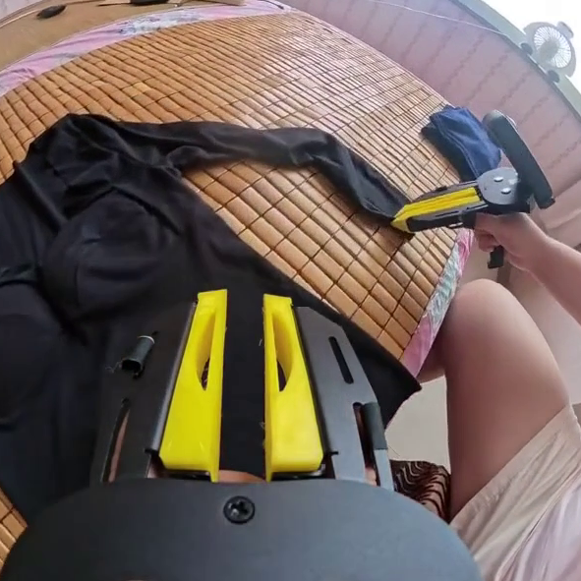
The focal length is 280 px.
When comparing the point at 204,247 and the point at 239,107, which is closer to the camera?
the point at 204,247

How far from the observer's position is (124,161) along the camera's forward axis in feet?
0.927

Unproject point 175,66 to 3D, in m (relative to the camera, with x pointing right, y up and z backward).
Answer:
(-0.207, 0.441, -0.403)

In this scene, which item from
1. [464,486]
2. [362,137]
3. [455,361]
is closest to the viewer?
[464,486]

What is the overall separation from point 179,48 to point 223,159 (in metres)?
0.400

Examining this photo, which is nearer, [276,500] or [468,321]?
[276,500]

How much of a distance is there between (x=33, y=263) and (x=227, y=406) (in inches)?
9.82

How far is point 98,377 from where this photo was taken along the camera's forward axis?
195 mm

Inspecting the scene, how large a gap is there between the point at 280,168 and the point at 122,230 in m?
0.223

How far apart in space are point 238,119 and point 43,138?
30.1 centimetres

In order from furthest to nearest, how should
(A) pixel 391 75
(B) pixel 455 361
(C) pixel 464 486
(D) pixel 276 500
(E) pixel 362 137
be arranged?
(A) pixel 391 75 > (E) pixel 362 137 > (B) pixel 455 361 > (C) pixel 464 486 > (D) pixel 276 500

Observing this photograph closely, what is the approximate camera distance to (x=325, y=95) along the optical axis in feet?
1.607

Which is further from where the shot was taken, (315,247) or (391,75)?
(391,75)

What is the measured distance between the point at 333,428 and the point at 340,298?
0.255m

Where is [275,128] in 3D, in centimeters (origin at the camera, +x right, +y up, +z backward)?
(-1.7, 25.5, -39.5)

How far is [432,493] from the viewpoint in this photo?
0.996ft

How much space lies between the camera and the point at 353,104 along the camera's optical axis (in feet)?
1.659

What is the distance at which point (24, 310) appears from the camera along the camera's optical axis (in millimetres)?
181

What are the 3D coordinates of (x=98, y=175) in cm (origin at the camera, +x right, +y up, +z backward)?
(-22.6, 14.2, -26.4)

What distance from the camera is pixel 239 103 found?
1.311 ft

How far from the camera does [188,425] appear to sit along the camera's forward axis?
6.5cm

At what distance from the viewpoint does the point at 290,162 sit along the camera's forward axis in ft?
1.216

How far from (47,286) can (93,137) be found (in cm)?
22.6
